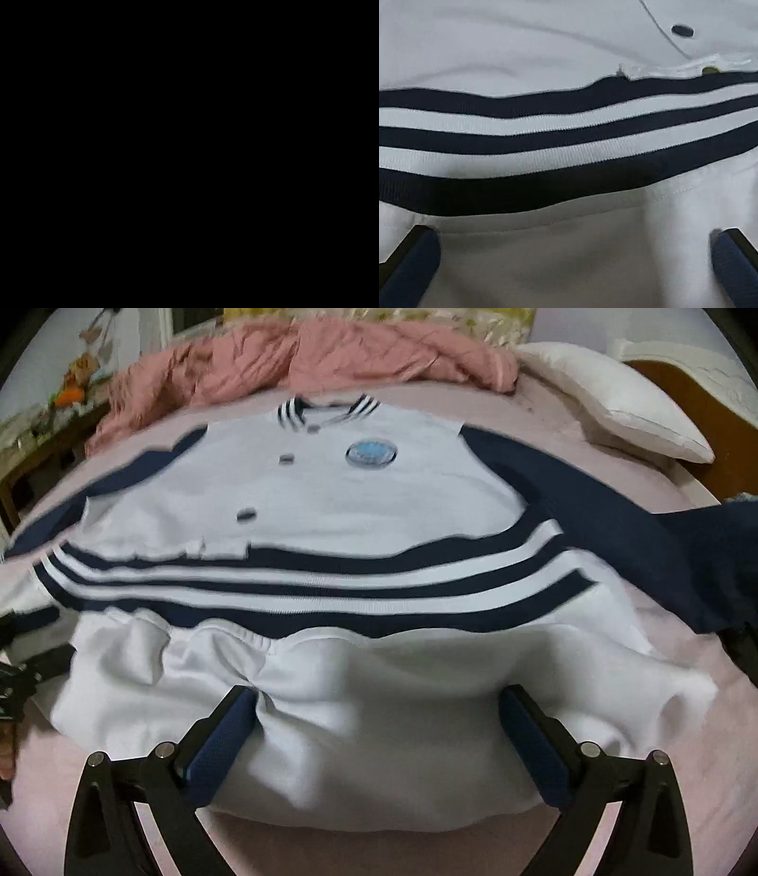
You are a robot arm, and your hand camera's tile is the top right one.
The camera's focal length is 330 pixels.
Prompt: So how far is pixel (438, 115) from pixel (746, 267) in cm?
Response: The distance is about 14.0 centimeters.

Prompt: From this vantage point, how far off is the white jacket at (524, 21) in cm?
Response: Its depth is about 21.7 centimeters.

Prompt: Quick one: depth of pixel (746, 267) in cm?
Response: I'd estimate 8.4 centimeters.

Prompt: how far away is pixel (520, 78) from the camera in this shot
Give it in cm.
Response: It's 17.4 centimeters away.

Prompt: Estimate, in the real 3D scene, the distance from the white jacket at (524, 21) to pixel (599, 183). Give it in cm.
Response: approx 14.6 centimeters

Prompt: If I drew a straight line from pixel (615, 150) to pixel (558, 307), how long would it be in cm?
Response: About 7.0 centimeters, straight-line.

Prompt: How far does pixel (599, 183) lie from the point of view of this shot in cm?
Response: I'd estimate 12.9 centimeters.

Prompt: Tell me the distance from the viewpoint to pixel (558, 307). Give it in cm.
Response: Approximately 9.8 centimeters.

